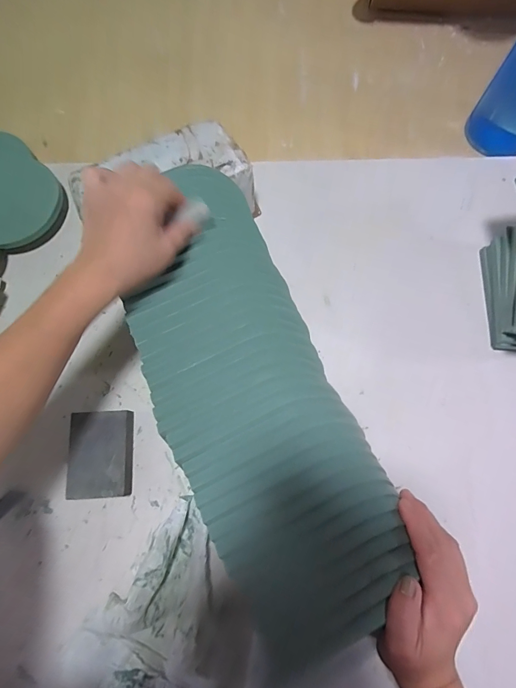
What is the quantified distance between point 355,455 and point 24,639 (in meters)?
0.425

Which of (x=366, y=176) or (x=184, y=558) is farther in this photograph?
(x=366, y=176)

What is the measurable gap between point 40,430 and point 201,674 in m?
0.323

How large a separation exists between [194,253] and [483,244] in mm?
417

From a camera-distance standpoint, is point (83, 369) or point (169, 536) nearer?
point (169, 536)

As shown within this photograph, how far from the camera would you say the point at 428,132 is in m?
0.568

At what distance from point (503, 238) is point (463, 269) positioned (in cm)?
6.1

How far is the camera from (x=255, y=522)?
30.4 cm

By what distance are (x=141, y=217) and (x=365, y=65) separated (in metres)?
0.562

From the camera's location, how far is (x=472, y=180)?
0.515 meters

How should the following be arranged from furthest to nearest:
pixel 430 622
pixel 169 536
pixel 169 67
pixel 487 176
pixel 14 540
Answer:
pixel 169 67
pixel 487 176
pixel 14 540
pixel 169 536
pixel 430 622

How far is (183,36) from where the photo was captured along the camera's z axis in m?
0.628

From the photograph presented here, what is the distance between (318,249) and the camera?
0.517 metres

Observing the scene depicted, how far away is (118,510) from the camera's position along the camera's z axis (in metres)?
0.426

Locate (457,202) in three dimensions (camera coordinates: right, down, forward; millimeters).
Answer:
(295, -209, 520)

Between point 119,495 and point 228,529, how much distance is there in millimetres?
176

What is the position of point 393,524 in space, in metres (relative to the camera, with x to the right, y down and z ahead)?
(0.119, 0.158, 0.308)

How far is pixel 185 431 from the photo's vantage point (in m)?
0.325

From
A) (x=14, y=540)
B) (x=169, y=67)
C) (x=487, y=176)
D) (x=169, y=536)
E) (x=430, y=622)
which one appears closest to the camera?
(x=430, y=622)

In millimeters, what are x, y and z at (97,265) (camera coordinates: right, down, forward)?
(-133, -65, 292)

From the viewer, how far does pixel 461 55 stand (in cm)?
61.2

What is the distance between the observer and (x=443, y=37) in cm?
62.4

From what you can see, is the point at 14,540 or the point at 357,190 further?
the point at 357,190
